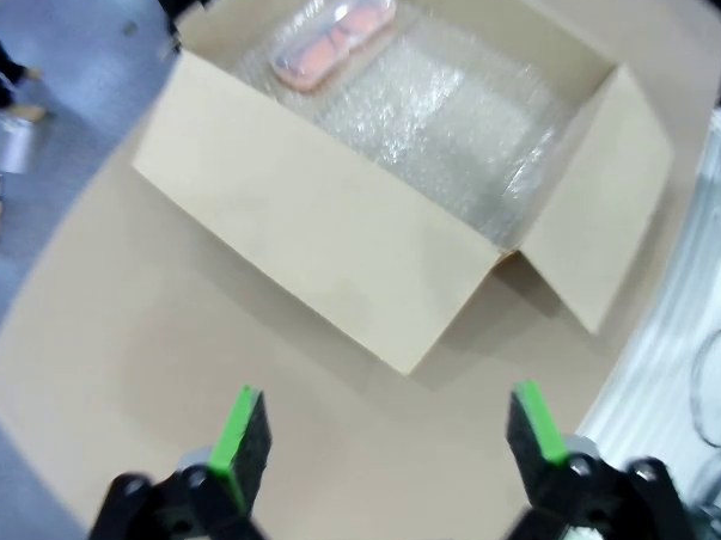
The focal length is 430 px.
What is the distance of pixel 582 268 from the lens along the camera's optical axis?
0.330 m

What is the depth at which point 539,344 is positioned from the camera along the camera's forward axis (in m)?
0.400

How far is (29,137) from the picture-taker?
1413mm

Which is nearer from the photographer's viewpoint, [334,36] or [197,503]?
[197,503]

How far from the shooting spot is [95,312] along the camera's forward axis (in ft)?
1.345

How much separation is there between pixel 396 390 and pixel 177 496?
12.78 inches

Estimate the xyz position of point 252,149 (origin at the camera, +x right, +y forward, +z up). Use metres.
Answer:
(-0.091, 0.351, 0.102)

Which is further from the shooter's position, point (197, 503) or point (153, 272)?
point (153, 272)

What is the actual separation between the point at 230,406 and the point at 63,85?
1.872 metres

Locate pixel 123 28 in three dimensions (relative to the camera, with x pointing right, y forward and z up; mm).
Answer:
(-1071, 1534, 1093)

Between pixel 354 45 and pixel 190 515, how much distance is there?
0.467m

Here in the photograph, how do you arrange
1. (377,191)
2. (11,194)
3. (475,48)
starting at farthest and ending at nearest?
(11,194) > (475,48) > (377,191)

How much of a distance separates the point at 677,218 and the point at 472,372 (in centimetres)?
32.1

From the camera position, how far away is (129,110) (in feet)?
4.704

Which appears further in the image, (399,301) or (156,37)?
(156,37)

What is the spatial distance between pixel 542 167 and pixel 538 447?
37.5 cm

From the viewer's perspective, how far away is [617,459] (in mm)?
505

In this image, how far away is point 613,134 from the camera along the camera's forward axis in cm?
33.6

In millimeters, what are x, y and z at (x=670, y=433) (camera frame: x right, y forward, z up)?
(474, 510, -249)

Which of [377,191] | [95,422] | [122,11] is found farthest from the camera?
[122,11]

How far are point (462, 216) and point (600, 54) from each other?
0.760 ft

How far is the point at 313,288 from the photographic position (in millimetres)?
359

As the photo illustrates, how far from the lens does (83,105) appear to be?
4.757 feet
